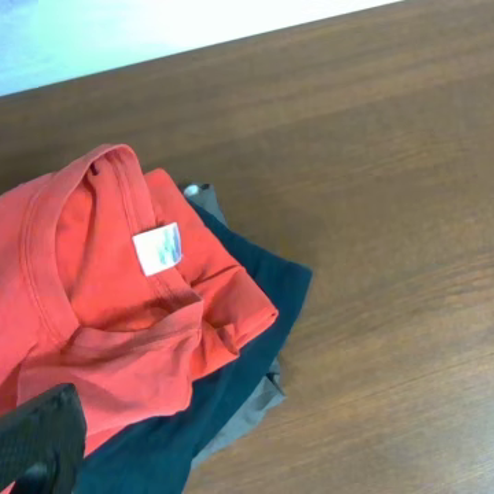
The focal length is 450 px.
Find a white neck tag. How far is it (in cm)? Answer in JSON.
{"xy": [159, 250], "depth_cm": 36.0}
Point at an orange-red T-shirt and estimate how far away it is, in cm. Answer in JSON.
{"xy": [55, 316], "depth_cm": 32.5}
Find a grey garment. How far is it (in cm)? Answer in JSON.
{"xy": [261, 402], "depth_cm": 42.9}
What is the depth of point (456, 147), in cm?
55.5
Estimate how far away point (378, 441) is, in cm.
44.9
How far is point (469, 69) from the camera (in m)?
0.592
